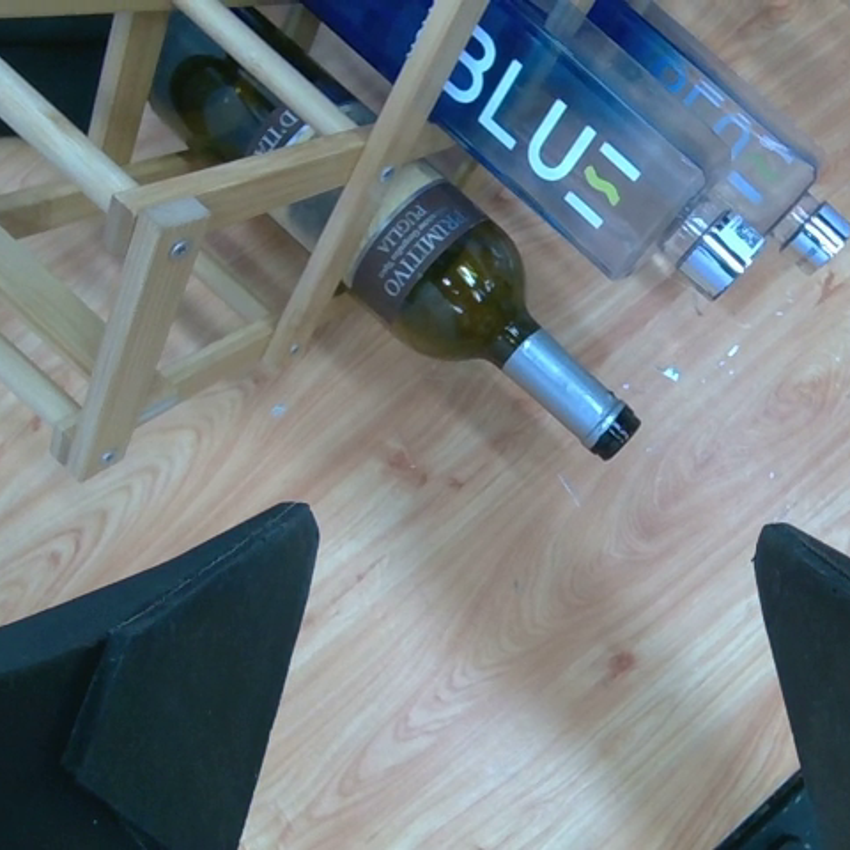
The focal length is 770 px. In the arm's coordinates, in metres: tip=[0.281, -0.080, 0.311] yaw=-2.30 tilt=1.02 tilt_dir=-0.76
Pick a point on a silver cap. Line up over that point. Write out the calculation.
Silver cap: pixel (723, 252)
Where the gripper would land: (511, 539)
Offset right in the picture ≈ 0.081 m
Offset up in the picture ≈ 0.115 m
Picture right, in the arm's axes = (cos(yaw), sin(yaw)) = (cos(-2.30), sin(-2.30)) = (-0.666, -0.746)
Picture up, in the arm's axes = (-sin(yaw), cos(yaw)) = (0.746, -0.666)
Move = offset right × picture right + offset up × picture up = 0.081 × (-0.666, -0.746) + 0.115 × (0.746, -0.666) = (0.032, -0.137) m
New position = tip + move = (0.281, -0.080) + (0.032, -0.137) = (0.313, -0.217) m
Length of the move = √(0.032² + (-0.137)²) = 0.141 m
Lined up already (within 0.02 m)? 0.141 ≥ 0.02, so no
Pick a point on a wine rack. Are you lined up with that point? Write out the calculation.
Wine rack: pixel (165, 199)
Where the gripper would land: (511, 539)
Offset right in the picture ≈ -0.104 m
Offset up in the picture ≈ 0.092 m
Picture right, in the arm's axes = (cos(yaw), sin(yaw)) = (cos(-2.30), sin(-2.30)) = (-0.666, -0.746)
Picture up, in the arm's axes = (-sin(yaw), cos(yaw)) = (0.746, -0.666)
Move = offset right × picture right + offset up × picture up = -0.104 × (-0.666, -0.746) + 0.092 × (0.746, -0.666) = (0.138, 0.016) m
New position = tip + move = (0.281, -0.080) + (0.138, 0.016) = (0.419, -0.064) m
Length of the move = √(0.138² + 0.016²) = 0.139 m
Lined up (within 0.02 m)? 0.139 ≥ 0.02, so no
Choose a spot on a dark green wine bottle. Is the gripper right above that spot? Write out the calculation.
Dark green wine bottle: pixel (436, 270)
Where the gripper would land: (511, 539)
Offset right in the picture ≈ -0.038 m
Offset up in the picture ≈ 0.119 m
Picture right, in the arm's axes = (cos(yaw), sin(yaw)) = (cos(-2.30), sin(-2.30)) = (-0.666, -0.746)
Picture up, in the arm's axes = (-sin(yaw), cos(yaw)) = (0.746, -0.666)
Move = offset right × picture right + offset up × picture up = -0.038 × (-0.666, -0.746) + 0.119 × (0.746, -0.666) = (0.114, -0.051) m
New position = tip + move = (0.281, -0.080) + (0.114, -0.051) = (0.395, -0.131) m
Length of the move = √(0.114² + (-0.051)²) = 0.125 m
Lined up (within 0.02 m)? 0.125 ≥ 0.02, so no
